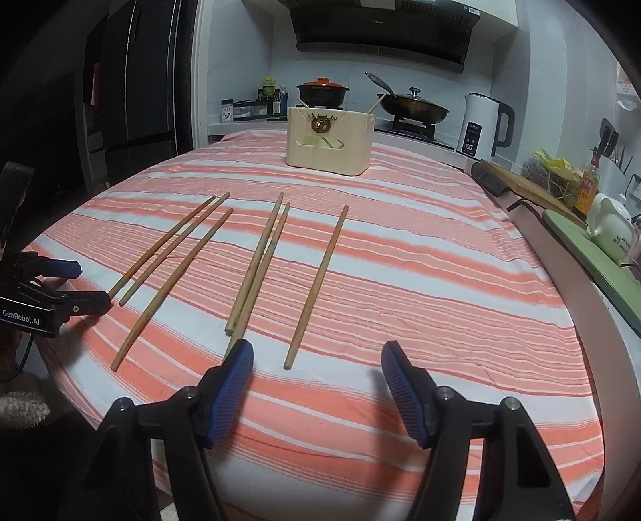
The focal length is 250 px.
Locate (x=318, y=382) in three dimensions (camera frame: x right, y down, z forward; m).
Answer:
(0.001, 0.058, 0.127)

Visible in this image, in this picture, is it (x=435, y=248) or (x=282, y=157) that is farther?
(x=282, y=157)

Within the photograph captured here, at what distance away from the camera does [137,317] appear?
14.7 cm

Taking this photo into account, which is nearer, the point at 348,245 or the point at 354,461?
the point at 354,461

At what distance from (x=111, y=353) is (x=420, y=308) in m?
0.230

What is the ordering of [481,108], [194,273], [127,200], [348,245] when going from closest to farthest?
1. [194,273]
2. [348,245]
3. [127,200]
4. [481,108]

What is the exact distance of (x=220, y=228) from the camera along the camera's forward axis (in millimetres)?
255

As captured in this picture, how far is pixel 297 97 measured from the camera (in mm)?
1165

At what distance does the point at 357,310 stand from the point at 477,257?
183 mm

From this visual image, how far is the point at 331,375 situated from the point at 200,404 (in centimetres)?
8.1

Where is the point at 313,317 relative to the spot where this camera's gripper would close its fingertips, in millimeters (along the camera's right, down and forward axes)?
(-3, -9, 39)

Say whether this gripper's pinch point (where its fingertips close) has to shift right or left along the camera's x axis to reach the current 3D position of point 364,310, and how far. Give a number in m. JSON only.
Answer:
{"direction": "right", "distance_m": 0.034}

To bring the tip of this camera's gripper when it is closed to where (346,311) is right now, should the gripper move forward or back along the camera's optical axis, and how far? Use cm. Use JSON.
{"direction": "forward", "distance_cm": 4.5}

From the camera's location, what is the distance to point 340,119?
0.378 meters

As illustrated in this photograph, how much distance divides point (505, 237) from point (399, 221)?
0.182m

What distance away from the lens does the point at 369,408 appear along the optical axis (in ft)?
0.376

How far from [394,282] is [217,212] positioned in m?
0.227

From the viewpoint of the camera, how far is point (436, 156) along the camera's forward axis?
26.58 inches

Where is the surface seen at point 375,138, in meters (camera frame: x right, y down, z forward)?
(0.198, -0.462, 0.711)

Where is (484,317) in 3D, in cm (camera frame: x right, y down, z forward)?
(14.4, 3.4, 17.3)

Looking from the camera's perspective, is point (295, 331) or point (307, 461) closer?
point (307, 461)

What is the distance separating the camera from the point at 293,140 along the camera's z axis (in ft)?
1.437

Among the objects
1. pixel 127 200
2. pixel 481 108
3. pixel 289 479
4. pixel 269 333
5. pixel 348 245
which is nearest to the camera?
pixel 289 479

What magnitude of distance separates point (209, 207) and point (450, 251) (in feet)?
0.993

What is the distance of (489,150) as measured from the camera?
59.2 cm

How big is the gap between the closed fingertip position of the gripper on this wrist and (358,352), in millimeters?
33

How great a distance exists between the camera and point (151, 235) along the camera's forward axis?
0.794 feet
